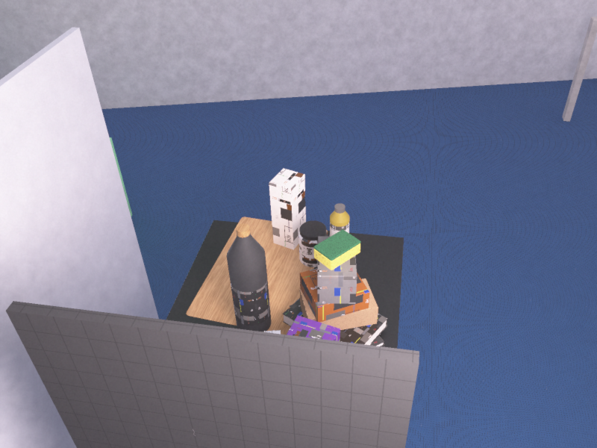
please estimate depth for the sponge at pixel [336, 249]
Round it. Reply in plain English. Somewhere near 1.2m.
What distance is the bottle at pixel [248, 281] from the camera at? Round it. Reply in plain English. Close to 1.3m.
Give me the depth of the box at pixel [287, 207]. Round it. Reply in plain English. Roughly 1.6m.
Between the box at pixel [287, 207] and the sponge at pixel [336, 249], how far is it? Round it. Reply in plain English. I'd say 0.4m.
From where this photo was taken, how far away is point [295, 314]? Round it. Reply in plain English. About 1.4m.
